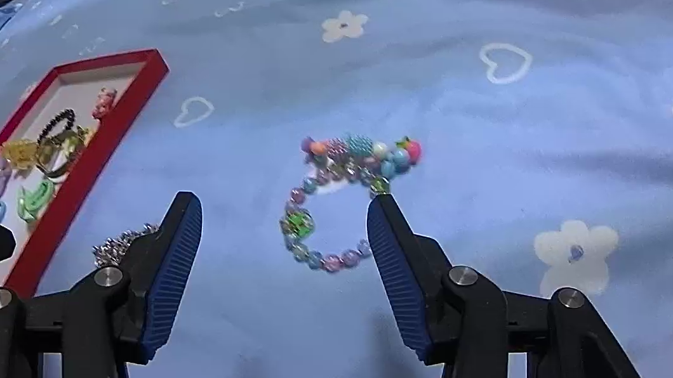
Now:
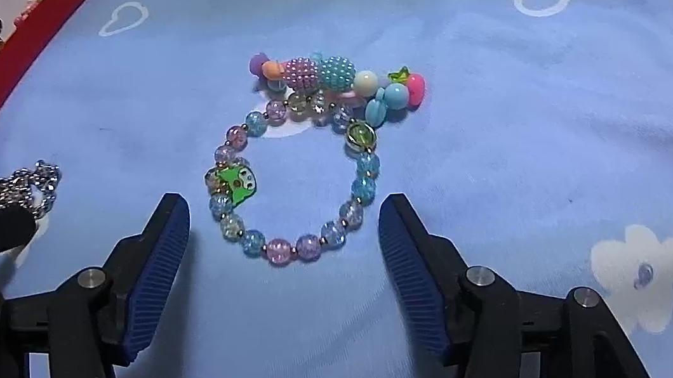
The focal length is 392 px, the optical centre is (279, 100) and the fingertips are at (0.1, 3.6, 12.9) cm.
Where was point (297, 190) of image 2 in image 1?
[340, 226]
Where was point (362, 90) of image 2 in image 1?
[378, 155]
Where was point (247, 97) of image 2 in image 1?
[302, 167]
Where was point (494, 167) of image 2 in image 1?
[467, 197]
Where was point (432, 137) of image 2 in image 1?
[427, 181]
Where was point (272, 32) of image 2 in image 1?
[312, 118]
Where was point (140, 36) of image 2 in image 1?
[210, 126]
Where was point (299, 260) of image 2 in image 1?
[345, 267]
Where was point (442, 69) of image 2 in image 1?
[433, 134]
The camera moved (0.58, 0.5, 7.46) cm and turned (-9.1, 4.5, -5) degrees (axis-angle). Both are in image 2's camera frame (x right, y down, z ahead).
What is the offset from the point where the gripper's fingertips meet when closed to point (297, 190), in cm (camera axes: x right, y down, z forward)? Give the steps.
In image 1: (340, 226)
Lens distortion: too large to triangulate
Depth ≈ 13.2 cm
Right of the camera = (x - centre x) * depth / focal length = (297 - 279) * 13.2 / 392 = 0.6 cm
Down from the camera = (y - centre y) * depth / focal length = (190 - 100) * 13.2 / 392 = 3.0 cm
Offset = (right, down, depth) - fingertips = (0.6, 3.0, 13.2) - (0.1, 3.6, 12.9) = (0.5, -0.6, 0.3) cm
Between the fingers? yes
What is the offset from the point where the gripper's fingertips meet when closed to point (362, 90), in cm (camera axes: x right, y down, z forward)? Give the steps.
In image 1: (378, 155)
Lens distortion: too large to triangulate
Depth ≈ 14.1 cm
Right of the camera = (x - centre x) * depth / focal length = (362 - 279) * 14.1 / 392 = 3.0 cm
Down from the camera = (y - centre y) * depth / focal length = (90 - 100) * 14.1 / 392 = -0.4 cm
Offset = (right, down, depth) - fingertips = (3.0, -0.4, 14.1) - (0.1, 3.6, 12.9) = (2.9, -4.0, 1.2) cm
Between the fingers? no
